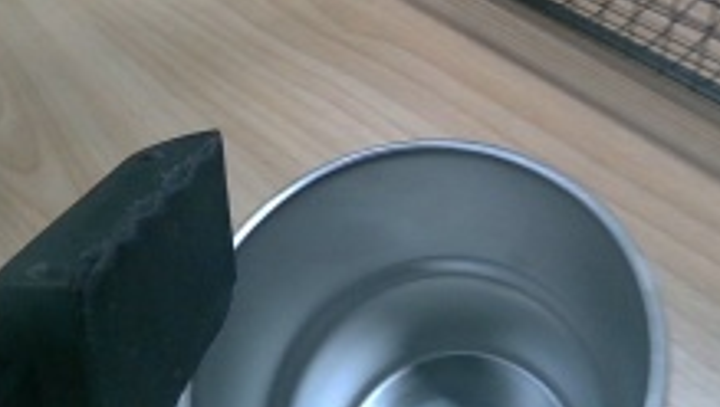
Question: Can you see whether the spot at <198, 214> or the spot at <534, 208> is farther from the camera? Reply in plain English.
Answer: As for the spot at <198, 214> and the spot at <534, 208>, the farther away is the spot at <534, 208>.

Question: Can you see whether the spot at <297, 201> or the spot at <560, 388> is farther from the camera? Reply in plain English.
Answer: As for the spot at <297, 201> and the spot at <560, 388>, the farther away is the spot at <560, 388>.

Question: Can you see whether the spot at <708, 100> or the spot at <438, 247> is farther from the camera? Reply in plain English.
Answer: As for the spot at <708, 100> and the spot at <438, 247>, the farther away is the spot at <708, 100>.

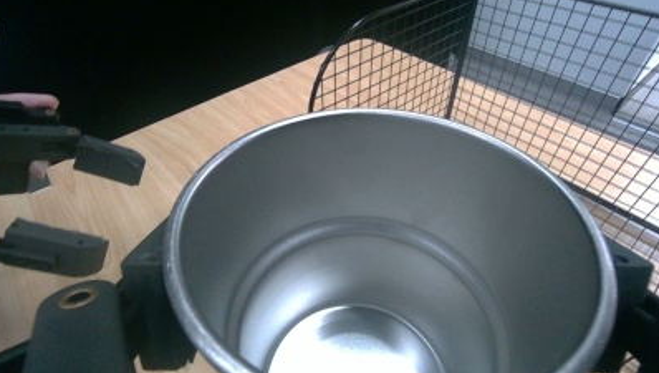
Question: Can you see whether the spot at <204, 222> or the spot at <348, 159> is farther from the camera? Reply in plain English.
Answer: As for the spot at <204, 222> and the spot at <348, 159>, the farther away is the spot at <348, 159>.

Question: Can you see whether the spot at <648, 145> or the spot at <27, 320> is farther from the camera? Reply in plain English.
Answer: As for the spot at <648, 145> and the spot at <27, 320>, the farther away is the spot at <648, 145>.

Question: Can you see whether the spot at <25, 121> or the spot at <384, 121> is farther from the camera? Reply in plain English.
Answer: As for the spot at <25, 121> and the spot at <384, 121>, the farther away is the spot at <25, 121>.

